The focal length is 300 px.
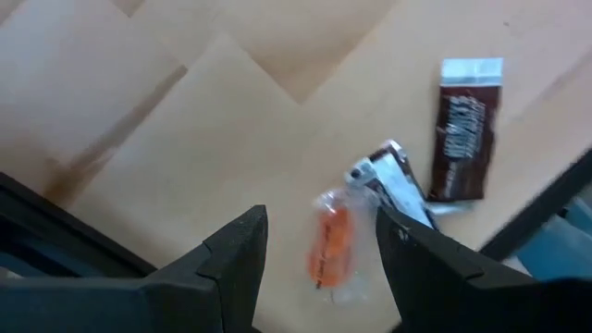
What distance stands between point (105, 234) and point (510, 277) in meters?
0.15

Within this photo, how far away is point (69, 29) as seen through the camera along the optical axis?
107 millimetres

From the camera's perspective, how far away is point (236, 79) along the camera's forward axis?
0.401 ft

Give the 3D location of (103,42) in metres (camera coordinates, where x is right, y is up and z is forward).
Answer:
(-0.072, 0.047, 0.110)

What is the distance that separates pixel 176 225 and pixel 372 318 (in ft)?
0.42

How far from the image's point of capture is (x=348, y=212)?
153mm

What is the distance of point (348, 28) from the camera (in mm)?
122

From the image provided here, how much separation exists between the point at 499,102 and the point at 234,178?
0.13m

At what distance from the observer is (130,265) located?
0.13 metres

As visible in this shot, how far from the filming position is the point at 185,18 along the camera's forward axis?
4.40 inches

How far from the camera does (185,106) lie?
0.12m

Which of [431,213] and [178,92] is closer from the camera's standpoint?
[178,92]

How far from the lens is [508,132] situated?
0.15 meters

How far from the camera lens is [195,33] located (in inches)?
4.49

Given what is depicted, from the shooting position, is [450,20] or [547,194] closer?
[450,20]

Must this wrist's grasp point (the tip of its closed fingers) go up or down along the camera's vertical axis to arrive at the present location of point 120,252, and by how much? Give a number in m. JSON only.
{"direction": "down", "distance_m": 0.018}

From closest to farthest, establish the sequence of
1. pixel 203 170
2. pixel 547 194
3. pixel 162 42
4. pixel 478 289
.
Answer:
pixel 478 289, pixel 162 42, pixel 203 170, pixel 547 194

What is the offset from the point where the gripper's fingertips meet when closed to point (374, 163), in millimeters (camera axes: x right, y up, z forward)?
(26, 22, 31)

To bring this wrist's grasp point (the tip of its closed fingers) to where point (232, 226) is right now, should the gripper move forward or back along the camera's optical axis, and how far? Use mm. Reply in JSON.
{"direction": "back", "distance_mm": 25}

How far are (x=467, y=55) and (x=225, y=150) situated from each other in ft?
0.38

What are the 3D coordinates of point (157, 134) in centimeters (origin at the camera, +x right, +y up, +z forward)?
(-5.9, 1.4, 12.5)

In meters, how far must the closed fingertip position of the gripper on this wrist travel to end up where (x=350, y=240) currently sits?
0.06

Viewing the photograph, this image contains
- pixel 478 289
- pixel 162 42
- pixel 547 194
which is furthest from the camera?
pixel 547 194

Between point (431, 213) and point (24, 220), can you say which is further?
point (431, 213)

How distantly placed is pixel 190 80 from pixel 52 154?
6.4cm

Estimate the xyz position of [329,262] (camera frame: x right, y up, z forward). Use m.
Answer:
(0.017, -0.050, 0.162)

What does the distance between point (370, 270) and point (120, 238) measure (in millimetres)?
129
